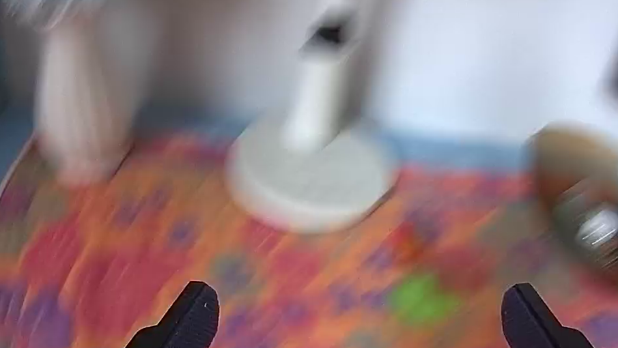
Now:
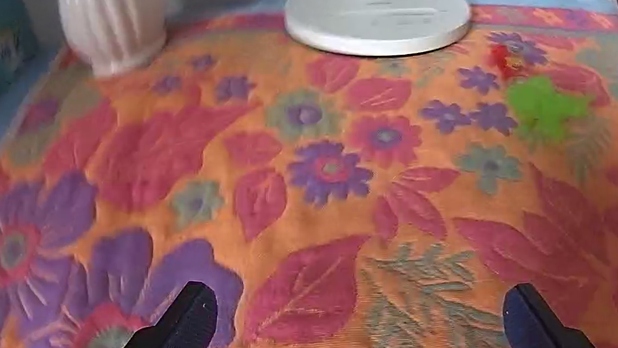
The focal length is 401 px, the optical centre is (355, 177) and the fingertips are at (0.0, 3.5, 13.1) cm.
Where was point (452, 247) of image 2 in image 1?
out of view
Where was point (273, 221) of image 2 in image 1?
out of view
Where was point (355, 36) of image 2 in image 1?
[289, 195]
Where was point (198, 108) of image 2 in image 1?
[153, 250]
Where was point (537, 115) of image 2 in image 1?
[416, 302]
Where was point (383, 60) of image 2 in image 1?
[304, 232]
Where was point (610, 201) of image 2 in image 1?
out of view
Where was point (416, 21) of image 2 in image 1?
[341, 188]
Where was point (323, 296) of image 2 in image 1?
out of view
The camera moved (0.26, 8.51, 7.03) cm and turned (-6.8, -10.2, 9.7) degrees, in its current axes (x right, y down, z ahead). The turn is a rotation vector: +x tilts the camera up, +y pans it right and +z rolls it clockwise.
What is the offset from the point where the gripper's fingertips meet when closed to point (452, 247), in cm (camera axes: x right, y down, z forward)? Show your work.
Match in image 1: out of view, so can't triangulate
Depth by eye ~ 16.0 cm
Right of the camera ~ 4.0 cm
Down from the camera ~ 2.9 cm
From the fingertips = (right, down, depth) - fingertips = (4.0, 2.9, 16.0) - (0.0, 3.5, 13.1) = (4.0, -0.6, 2.9) cm
Between the fingers? no
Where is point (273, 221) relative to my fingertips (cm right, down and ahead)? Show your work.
Match in image 1: out of view, so can't triangulate
Depth by eye ~ 17.1 cm
Right of the camera = (x - centre x) * depth / focal length = (273 - 355) * 17.1 / 401 = -3.5 cm
Down from the camera = (y - centre y) * depth / focal length = (221 - 177) * 17.1 / 401 = 1.9 cm
From the fingertips = (right, down, depth) - fingertips = (-3.5, 1.9, 17.1) - (0.0, 3.5, 13.1) = (-3.5, -1.6, 4.0) cm
Between the fingers? no
